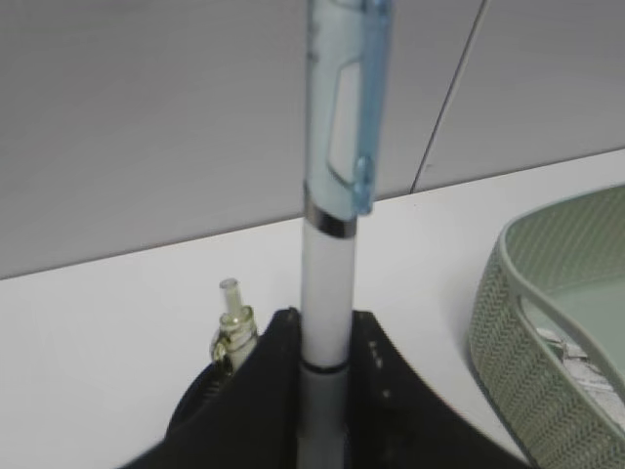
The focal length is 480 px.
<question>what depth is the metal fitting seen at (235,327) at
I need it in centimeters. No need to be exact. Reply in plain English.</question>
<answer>Its depth is about 15 cm.</answer>
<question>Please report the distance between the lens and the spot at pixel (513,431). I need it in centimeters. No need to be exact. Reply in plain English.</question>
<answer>That's 26 cm.</answer>
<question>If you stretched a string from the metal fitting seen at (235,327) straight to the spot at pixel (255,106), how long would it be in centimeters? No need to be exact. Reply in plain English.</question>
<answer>They're about 16 cm apart.</answer>
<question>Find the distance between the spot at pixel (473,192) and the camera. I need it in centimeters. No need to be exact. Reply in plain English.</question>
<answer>Its depth is about 40 cm.</answer>
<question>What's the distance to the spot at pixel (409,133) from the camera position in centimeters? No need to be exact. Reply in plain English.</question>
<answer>The camera is 34 cm from the spot at pixel (409,133).</answer>
